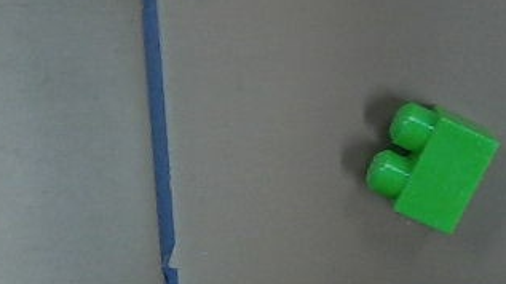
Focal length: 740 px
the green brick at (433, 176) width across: 5.5 cm
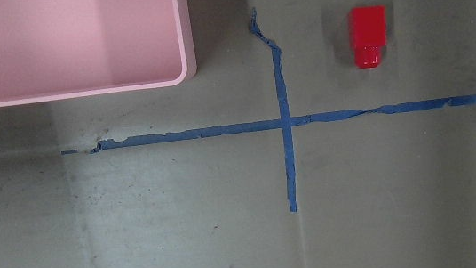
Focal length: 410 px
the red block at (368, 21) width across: 3.4 cm
